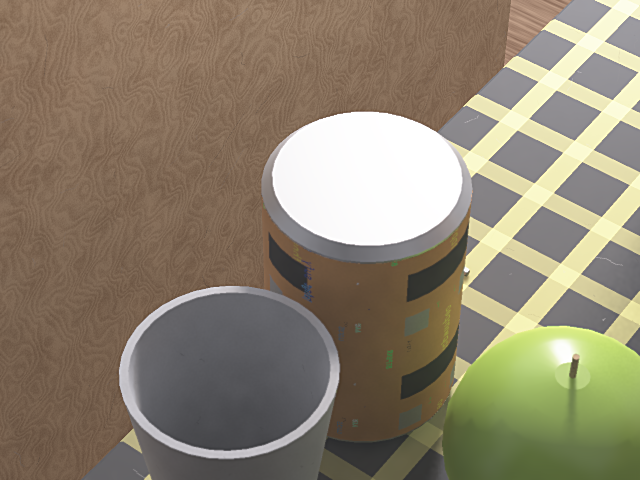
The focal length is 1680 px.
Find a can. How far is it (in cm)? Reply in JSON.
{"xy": [373, 260], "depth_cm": 56.3}
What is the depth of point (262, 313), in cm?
58.1
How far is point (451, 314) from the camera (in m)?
0.61
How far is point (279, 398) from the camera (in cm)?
60.3
